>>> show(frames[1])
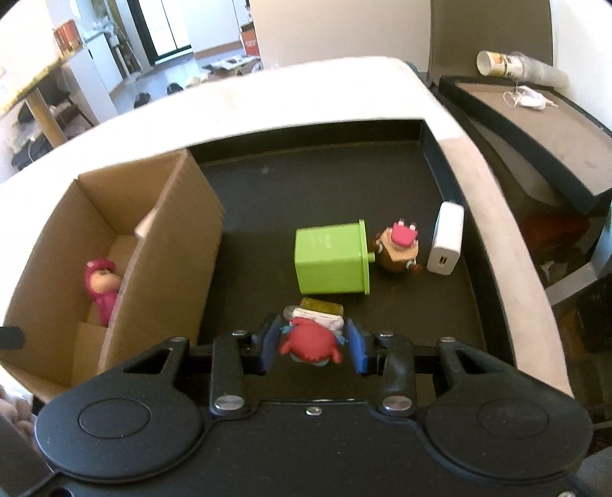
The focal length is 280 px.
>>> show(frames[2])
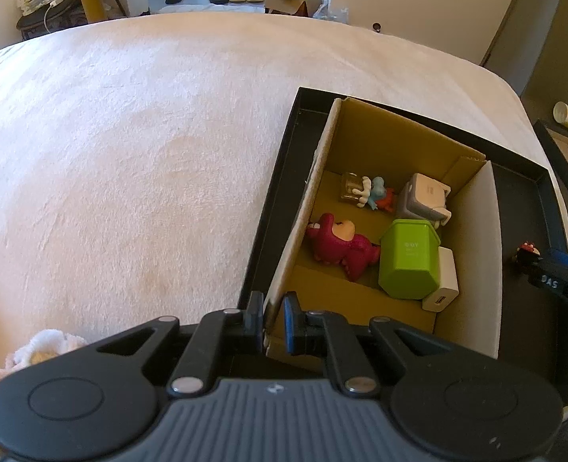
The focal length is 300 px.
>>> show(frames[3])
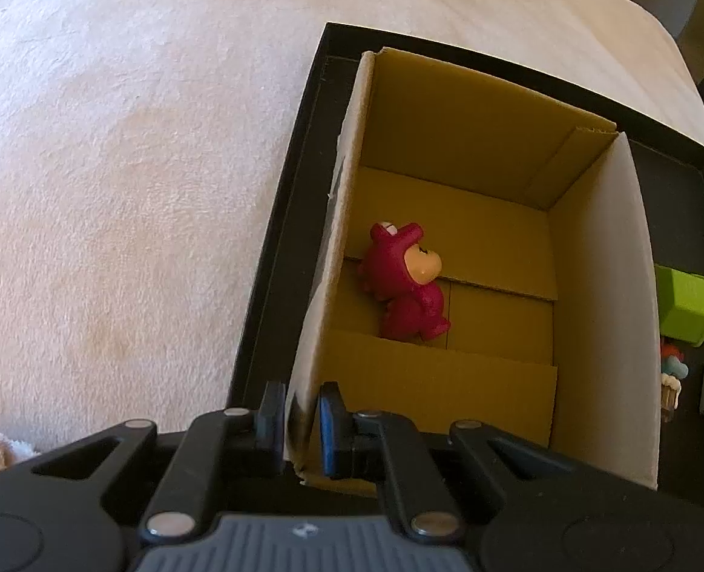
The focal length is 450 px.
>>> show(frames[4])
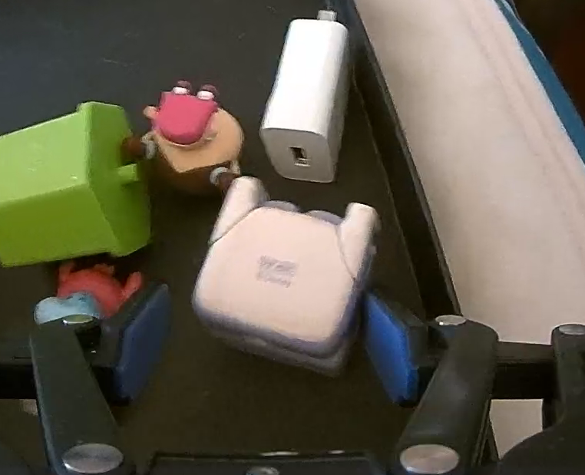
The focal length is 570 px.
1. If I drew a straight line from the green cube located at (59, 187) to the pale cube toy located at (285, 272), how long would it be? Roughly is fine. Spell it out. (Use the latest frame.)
Eight centimetres.
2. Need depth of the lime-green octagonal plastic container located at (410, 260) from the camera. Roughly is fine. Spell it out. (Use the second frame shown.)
Twenty centimetres.
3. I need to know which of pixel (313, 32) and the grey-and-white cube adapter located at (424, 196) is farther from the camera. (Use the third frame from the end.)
Pixel (313, 32).
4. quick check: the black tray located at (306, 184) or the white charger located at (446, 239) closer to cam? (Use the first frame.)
The white charger.
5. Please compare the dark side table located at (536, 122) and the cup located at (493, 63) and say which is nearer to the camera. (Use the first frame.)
The dark side table.
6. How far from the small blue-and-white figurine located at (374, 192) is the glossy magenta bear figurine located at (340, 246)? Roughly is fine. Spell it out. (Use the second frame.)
Seven centimetres.
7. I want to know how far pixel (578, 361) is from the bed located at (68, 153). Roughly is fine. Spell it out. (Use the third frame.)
Thirty-five centimetres.
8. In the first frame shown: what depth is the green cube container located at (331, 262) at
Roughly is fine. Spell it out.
Eighteen centimetres.
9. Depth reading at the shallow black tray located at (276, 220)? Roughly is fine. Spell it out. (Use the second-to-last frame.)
Twenty-five centimetres.
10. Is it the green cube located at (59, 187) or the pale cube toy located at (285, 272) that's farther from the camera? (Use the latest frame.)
The green cube.
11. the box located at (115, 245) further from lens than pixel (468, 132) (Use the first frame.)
No.
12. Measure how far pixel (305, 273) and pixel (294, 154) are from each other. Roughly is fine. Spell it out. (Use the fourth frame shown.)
Seven centimetres.
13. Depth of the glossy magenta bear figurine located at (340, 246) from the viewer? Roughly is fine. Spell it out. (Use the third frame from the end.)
Twenty-three centimetres.
